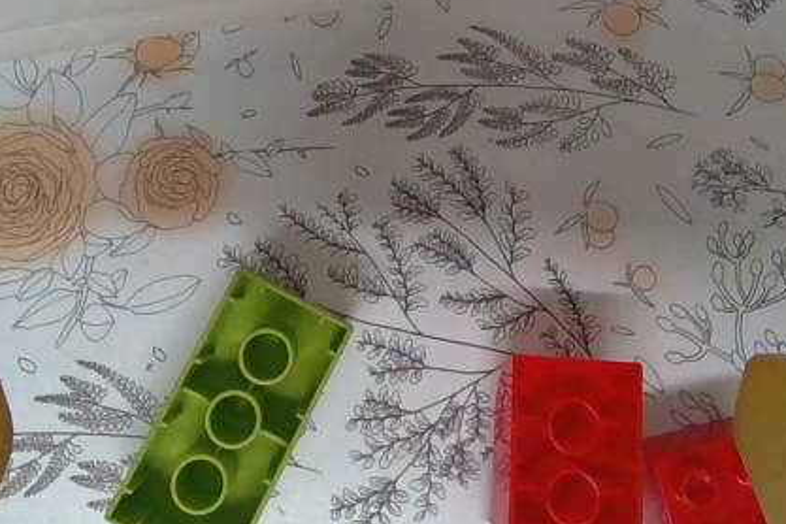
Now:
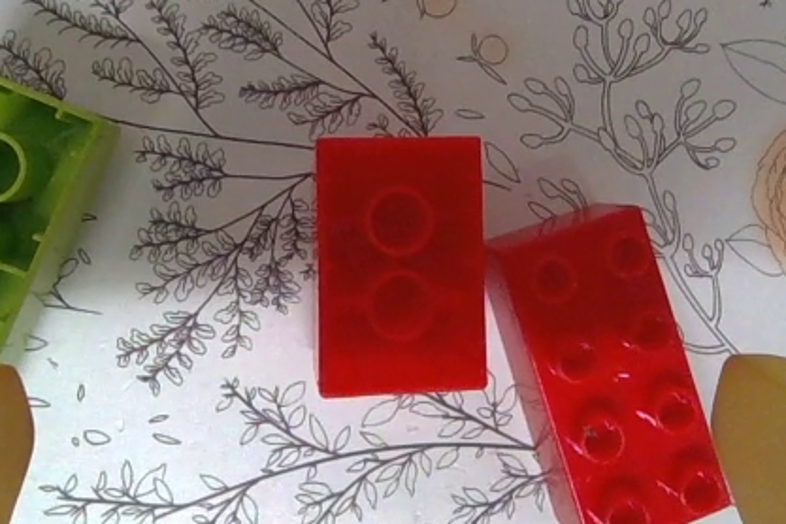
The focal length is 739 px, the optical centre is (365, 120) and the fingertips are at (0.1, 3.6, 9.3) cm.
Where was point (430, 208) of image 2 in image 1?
[599, 418]
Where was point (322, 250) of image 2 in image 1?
[513, 446]
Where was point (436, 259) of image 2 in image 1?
[602, 461]
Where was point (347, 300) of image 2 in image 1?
[530, 488]
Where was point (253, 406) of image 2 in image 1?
out of view
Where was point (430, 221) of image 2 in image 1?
[598, 429]
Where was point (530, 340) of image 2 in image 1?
out of view
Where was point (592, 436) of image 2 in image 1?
out of view
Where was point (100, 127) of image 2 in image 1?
[350, 332]
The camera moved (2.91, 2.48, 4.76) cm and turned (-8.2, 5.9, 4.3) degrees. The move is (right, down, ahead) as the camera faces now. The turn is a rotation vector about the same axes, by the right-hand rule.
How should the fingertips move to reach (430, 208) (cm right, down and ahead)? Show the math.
In image 1: (599, 418)
Lens distortion: small
Corrected for the turn = (599, 418) rotated by (8.2, -5.9, -4.3) degrees = (526, 281)
Disparity in x = 526 − 430 = 96 px
Pixels from centre = 526 − 365 = 161 px
Depth = (focal length × move right − pixels from centre × move ahead) / disparity = (739 × 2.91 − 161 × 4.76) / 96 = (2150.49 − 766.36) / 96 = 1384.13 / 96 = 14.4 cm
Right of the camera = (x − centre x) × depth / focal length = (430 − 365) × 14.4 / 739 = 1.3 cm
Down from the camera = (y − centre y) × depth / focal length = (208 − 120) × 14.4 / 739 = 1.7 cm
Offset = (right, down, depth) − fingertips = (1.3, 1.7, 14.4) − (0.1, 3.6, 9.3) = (1.2, -1.9, 5.1) cm
Is that point where the fingertips would close? no
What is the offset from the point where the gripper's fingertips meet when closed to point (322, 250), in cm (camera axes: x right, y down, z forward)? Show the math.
In image 1: (513, 446)
Lens distortion: small
Corrected for the turn = (513, 446) rotated by (8.2, -5.9, -4.3) degrees = (448, 314)
Disparity in x = 448 − 322 = 126 px
Pixels from centre = 448 − 365 = 83 px
Depth = (focal length × move right − pixels from centre × move ahead) / disparity = (739 × 2.91 − 83 × 4.76) / 126 = (2150.49 − 395.08) / 126 = 1755.41 / 126 = 13.9 cm
Right of the camera = (x − centre x) × depth / focal length = (322 − 365) × 13.9 / 739 = -0.8 cm
Down from the camera = (y − centre y) × depth / focal length = (250 − 120) × 13.9 / 739 = 2.4 cm
Offset = (right, down, depth) − fingertips = (-0.8, 2.4, 13.9) − (0.1, 3.6, 9.3) = (-0.9, -1.2, 4.6) cm
Is that point where the fingertips would close? no
